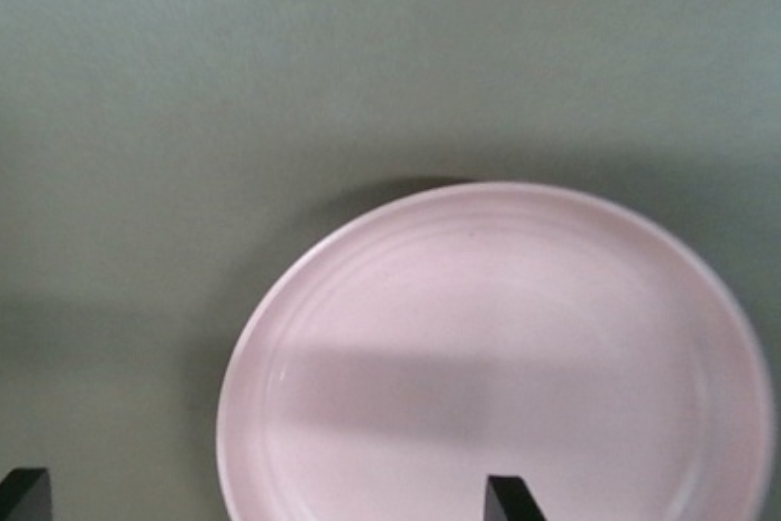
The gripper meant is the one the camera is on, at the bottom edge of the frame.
<question>Find the depth of the pink plate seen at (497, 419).</question>
<answer>27.9 centimeters.</answer>
<question>Horizontal alignment with the pink plate requires moving which way, left or right?</question>
<answer>Right.</answer>
